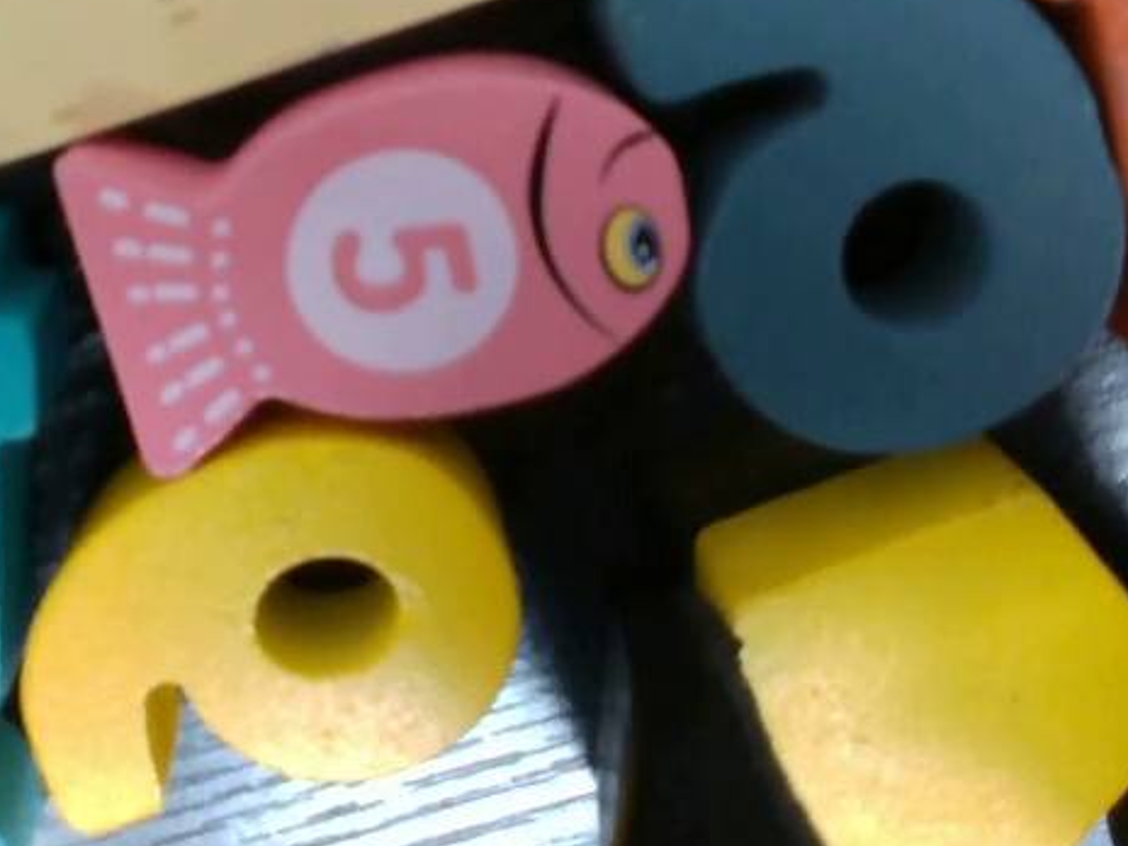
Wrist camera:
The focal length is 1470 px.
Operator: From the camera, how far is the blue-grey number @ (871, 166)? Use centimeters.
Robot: I'd estimate 9.7 centimeters.
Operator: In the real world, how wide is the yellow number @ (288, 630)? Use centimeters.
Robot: It's about 3.6 centimeters across.
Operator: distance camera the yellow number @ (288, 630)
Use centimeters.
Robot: I'd estimate 11.1 centimeters.
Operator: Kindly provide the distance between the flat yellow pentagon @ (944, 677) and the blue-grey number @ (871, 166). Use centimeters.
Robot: Somewhere around 3.9 centimeters.
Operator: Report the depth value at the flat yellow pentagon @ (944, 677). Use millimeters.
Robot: About 108 millimeters from the camera.
